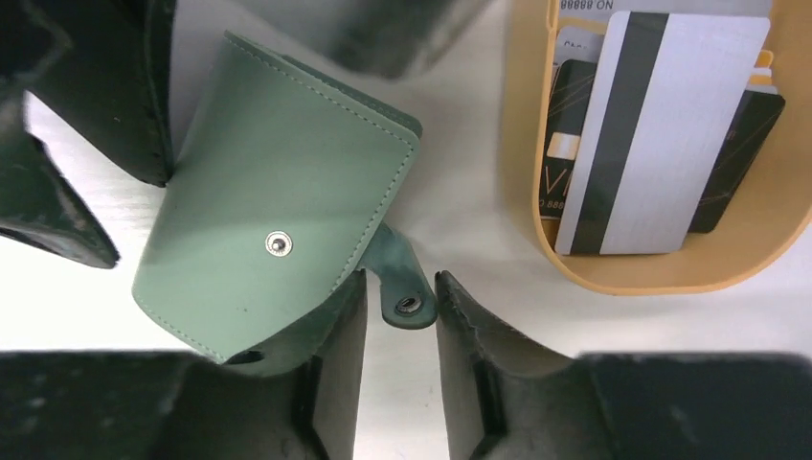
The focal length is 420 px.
Operator: For someone standing in front of the camera and facing it, is the black card at column 759, row 109 to their right or left?
Robot: left
Operator: In a left-to-right mirrored copy of this picture, which half holds the grey-white striped card at column 678, row 57: right or left?
Robot: left
